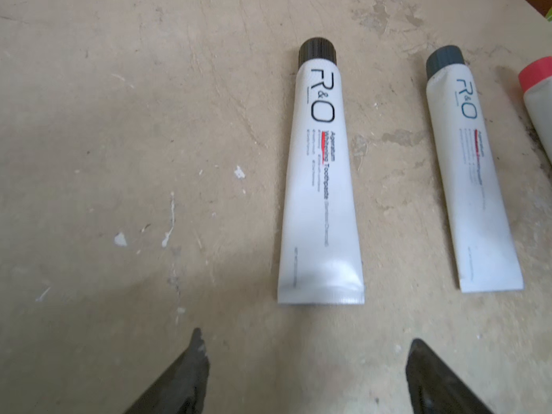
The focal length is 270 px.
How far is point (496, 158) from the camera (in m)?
0.216
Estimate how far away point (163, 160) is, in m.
0.162
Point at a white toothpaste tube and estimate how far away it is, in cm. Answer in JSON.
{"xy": [320, 253], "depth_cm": 14.9}
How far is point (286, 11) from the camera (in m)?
0.235
